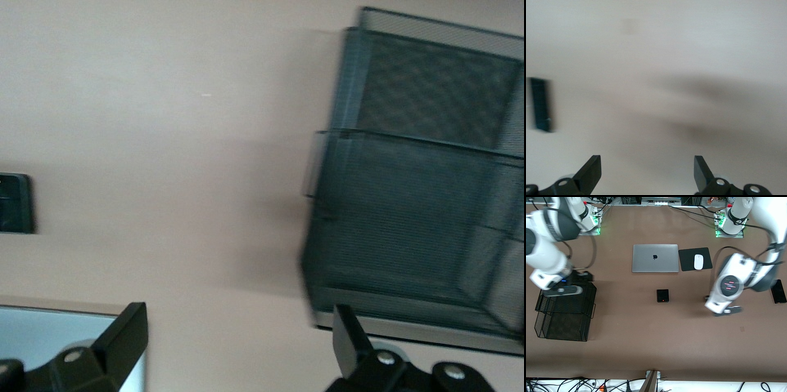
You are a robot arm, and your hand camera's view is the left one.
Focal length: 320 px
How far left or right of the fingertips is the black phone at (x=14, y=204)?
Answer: Left: 33.6 cm
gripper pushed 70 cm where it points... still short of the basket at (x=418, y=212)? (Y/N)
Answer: N
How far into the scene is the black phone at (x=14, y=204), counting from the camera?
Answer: 43.9 cm
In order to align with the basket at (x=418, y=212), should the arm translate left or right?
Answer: Right
